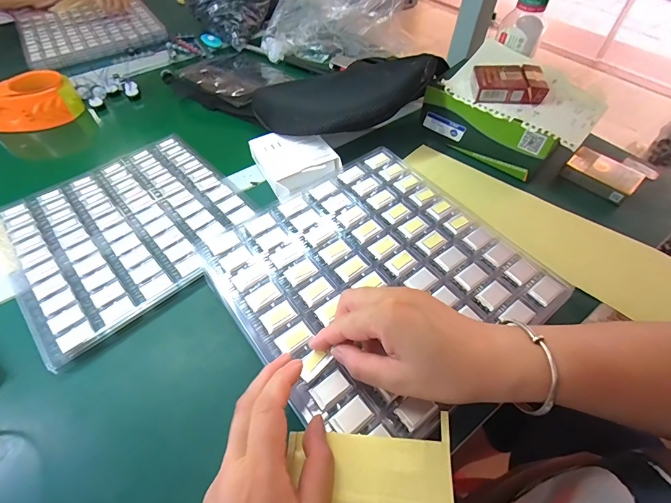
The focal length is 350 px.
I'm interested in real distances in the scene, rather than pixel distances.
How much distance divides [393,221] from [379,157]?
0.350ft

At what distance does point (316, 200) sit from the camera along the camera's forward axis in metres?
0.399

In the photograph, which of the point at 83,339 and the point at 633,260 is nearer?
the point at 83,339

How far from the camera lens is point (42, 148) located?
0.639 metres

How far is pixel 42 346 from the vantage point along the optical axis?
346mm

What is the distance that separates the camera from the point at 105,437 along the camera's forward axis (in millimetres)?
305

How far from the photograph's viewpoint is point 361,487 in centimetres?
22.5

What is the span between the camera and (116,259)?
15.74 inches

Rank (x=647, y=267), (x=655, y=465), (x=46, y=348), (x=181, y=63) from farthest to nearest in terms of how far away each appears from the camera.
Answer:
(x=181, y=63) → (x=647, y=267) → (x=46, y=348) → (x=655, y=465)

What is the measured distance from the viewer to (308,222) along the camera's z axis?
0.377m

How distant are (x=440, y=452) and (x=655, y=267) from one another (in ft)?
1.275

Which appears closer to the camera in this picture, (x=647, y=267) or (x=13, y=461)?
(x=13, y=461)

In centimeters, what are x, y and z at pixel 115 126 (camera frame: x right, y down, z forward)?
(-40.8, -23.2, 64.5)

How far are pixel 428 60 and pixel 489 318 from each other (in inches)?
15.65

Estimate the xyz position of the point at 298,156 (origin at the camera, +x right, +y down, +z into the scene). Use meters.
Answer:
(-0.052, -0.134, 0.489)

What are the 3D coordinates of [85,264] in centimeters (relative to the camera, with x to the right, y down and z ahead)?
(-28.6, 1.5, 39.7)

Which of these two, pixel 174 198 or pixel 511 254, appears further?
pixel 174 198

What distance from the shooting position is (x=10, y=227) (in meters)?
0.431

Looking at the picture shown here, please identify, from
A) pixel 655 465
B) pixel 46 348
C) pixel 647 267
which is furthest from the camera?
pixel 647 267

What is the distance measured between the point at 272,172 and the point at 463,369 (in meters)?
0.365

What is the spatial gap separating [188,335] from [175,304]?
41mm

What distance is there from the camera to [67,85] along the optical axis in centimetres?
59.8

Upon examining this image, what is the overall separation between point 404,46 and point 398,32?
4.9 cm
